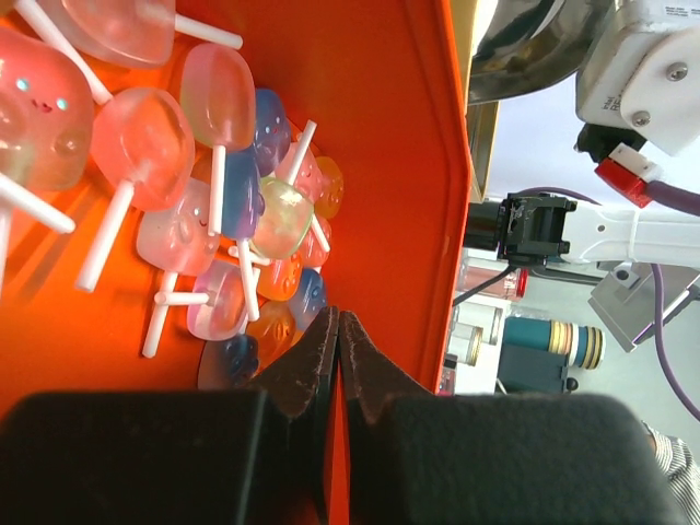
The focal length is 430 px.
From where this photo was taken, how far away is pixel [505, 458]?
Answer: approx. 3.0 centimeters
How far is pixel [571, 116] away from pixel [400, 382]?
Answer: approx. 75.3 centimeters
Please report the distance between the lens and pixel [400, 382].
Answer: approx. 8.4 centimeters
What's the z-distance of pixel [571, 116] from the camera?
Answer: approx. 68.9 centimeters
